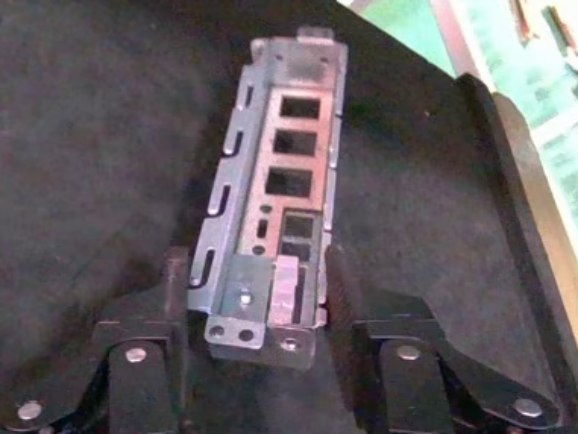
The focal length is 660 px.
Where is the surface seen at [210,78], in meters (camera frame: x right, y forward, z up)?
(-0.027, 0.227, 0.047)

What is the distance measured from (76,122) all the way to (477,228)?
232mm

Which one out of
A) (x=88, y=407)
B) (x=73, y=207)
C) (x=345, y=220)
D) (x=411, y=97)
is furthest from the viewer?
(x=411, y=97)

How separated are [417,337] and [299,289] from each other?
0.163ft

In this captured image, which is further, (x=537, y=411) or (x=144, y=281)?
(x=144, y=281)

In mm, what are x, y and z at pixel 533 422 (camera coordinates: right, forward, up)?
(38, 107, -33)

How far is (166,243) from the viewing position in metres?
0.181

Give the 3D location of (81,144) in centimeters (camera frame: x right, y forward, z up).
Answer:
(-5.6, 17.4, 1.9)

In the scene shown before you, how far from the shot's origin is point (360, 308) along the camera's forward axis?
13.9 centimetres

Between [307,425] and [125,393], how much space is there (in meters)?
0.095

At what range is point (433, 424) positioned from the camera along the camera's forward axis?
10.2 centimetres

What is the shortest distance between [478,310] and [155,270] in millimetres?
182

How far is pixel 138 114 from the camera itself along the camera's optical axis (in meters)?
0.195

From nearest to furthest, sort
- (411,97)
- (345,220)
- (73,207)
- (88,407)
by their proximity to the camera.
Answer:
(88,407)
(73,207)
(345,220)
(411,97)

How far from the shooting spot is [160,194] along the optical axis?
187 millimetres

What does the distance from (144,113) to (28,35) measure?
39 millimetres

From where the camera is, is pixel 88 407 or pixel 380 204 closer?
pixel 88 407

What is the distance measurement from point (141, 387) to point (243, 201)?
0.091m

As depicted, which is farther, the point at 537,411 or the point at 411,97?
the point at 411,97

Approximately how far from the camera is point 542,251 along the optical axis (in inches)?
15.12

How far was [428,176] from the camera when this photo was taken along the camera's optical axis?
1.085ft

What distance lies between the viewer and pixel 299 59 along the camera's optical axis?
23.0 cm

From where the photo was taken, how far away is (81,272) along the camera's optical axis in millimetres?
157
